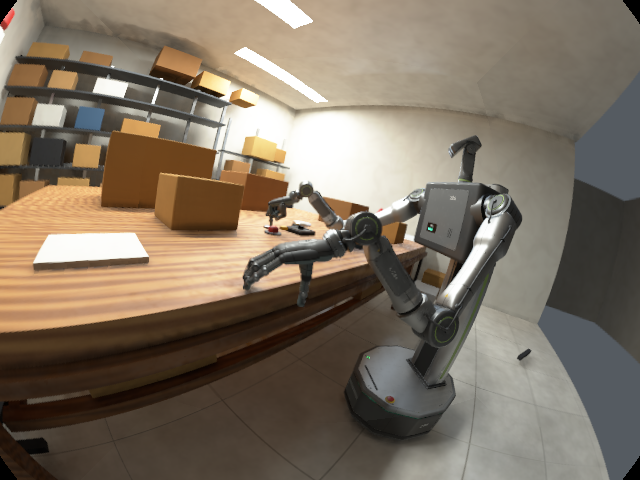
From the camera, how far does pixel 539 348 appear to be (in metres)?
1.711

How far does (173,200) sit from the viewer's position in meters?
0.778

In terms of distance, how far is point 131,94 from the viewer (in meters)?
2.313

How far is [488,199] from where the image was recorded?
0.624 m

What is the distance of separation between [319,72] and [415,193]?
3.375 metres

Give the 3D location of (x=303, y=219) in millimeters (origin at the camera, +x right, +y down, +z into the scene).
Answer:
(-153, -191, 2154)

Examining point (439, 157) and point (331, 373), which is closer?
point (331, 373)

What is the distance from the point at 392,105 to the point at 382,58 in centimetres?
155.0

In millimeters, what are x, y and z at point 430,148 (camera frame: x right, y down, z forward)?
(1924, -1593, 3526)

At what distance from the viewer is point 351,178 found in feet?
14.627

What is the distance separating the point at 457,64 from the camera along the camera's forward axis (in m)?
1.967

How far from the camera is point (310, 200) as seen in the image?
113.1 centimetres

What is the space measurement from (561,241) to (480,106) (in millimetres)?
2530

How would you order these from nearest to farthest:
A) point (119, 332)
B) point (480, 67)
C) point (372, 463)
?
point (119, 332), point (372, 463), point (480, 67)

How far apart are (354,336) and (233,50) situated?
4.221 metres

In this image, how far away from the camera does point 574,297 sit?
3.068m

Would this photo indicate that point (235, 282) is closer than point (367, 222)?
No

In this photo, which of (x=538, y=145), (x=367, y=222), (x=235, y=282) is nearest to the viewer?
(x=367, y=222)

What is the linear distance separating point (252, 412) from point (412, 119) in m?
4.605

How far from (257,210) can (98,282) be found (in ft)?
5.736

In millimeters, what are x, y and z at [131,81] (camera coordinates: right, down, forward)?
(-2797, -2352, 2057)

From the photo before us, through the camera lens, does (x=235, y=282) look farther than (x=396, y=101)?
No

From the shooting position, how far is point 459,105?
2.950 metres
